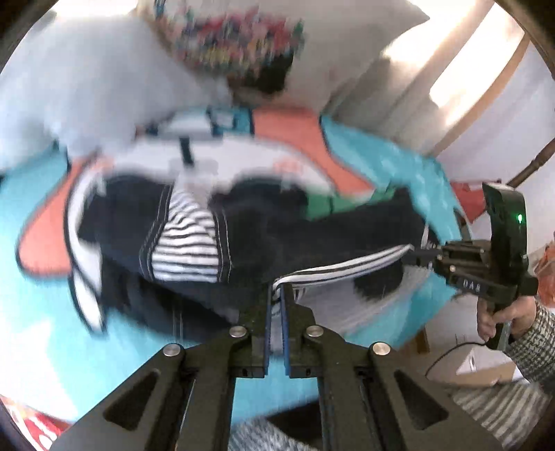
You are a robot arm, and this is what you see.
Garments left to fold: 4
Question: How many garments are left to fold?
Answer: 4 garments

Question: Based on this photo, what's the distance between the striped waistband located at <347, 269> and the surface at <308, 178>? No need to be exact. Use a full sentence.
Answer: The estimated distance from the surface at <308, 178> to the striped waistband located at <347, 269> is 7 in.

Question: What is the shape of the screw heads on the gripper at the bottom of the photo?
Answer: Round

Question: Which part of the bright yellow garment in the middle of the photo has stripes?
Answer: The garment in the middle is dark rather than bright yellow, and its stripes are on a light band.

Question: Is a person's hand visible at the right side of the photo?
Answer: Yes, a person's hand is visible at the right side.

